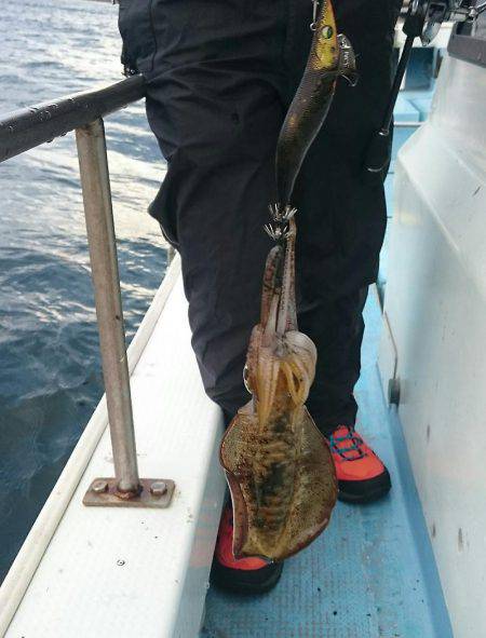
Q1. What depth would a depth sensor at the camera report for the orange deck shoe at column 241, row 567?
(1) 1.6 meters (2) 2.4 meters (3) 1.0 meters (4) 0.7 meters
A1. (1)

Q2. For the log: distance between the surface at column 185, row 161 and the vertical metal pole at column 108, row 303?
(1) 0.2 meters (2) 0.4 meters
A2. (1)

Q3. Can you measure the hanging catch at column 279, row 431 to the shoe sole at column 243, row 585?
(1) 0.2 meters (2) 0.4 meters
A3. (2)

Q4. How far is the vertical metal pole from where the picture was taken?
(1) 2.8 meters (2) 5.7 meters (3) 1.3 meters
A4. (3)

Q5. Answer this for the image: the shoe sole at column 243, row 585 closer to the camera than the hanging catch at column 279, row 431?
(1) No (2) Yes
A5. (1)

Q6. What's the depth to the surface at column 185, row 161?
(1) 1.4 meters (2) 2.6 meters (3) 0.7 meters (4) 0.4 meters
A6. (1)

Q7. Which one's nearer, the surface at column 158, row 77 or the surface at column 269, row 303?
(1) the surface at column 269, row 303 (2) the surface at column 158, row 77
A7. (1)

